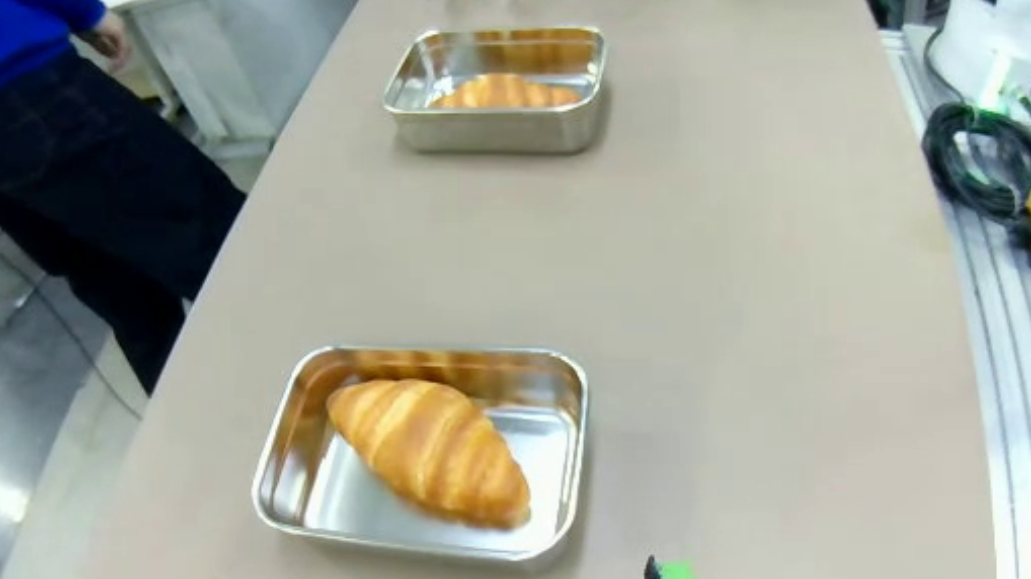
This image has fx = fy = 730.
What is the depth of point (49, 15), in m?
0.749
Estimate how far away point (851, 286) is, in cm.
45.1
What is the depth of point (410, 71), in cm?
64.2
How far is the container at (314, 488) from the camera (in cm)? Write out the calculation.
Actual span ~ 12.2 cm
Opposite edges: (408, 551), (433, 350)
Span in the image = sqrt((433 - 408)**2 + (551 - 350)**2) = 203 px
Distance from the camera = focal length * actual span / span in the image = 730 * 12.2 / 203 = 43.9 cm
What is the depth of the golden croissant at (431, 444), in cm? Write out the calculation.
Actual span ~ 12.4 cm
Opposite edges: (369, 382), (513, 526)
Span in the image = sqrt((513 - 369)**2 + (526 - 382)**2) = 204 px
Distance from the camera = focal length * actual span / span in the image = 730 * 12.4 / 204 = 44.4 cm
